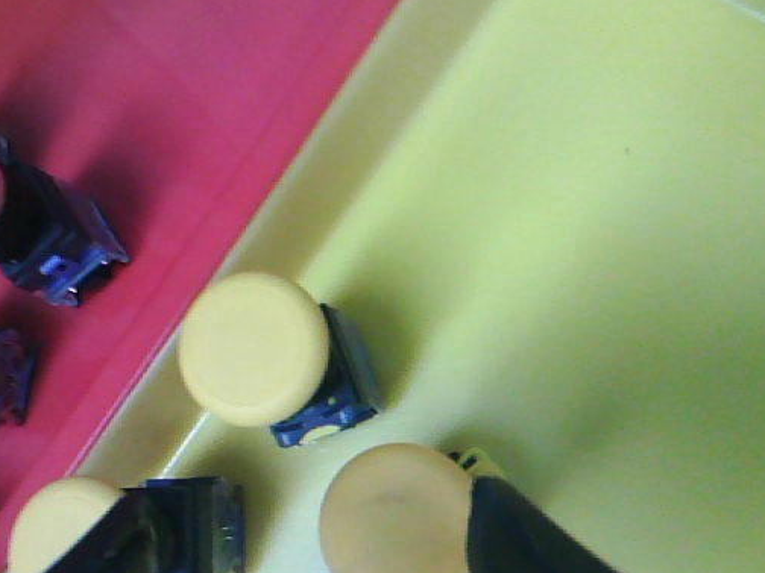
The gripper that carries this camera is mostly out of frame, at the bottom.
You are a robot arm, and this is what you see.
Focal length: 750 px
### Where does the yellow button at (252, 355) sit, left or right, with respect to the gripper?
For the yellow button at (252, 355), it's left.

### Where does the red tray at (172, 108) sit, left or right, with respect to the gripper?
For the red tray at (172, 108), it's left.

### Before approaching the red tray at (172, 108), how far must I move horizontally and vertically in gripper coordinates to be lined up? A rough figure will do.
Move 6 cm to the left and 5 cm up.

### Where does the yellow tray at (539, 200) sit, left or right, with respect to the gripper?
For the yellow tray at (539, 200), it's right.

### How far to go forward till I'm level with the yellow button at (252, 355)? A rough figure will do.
It's 7 cm.

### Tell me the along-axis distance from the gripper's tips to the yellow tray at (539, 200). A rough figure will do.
It's 15 cm.

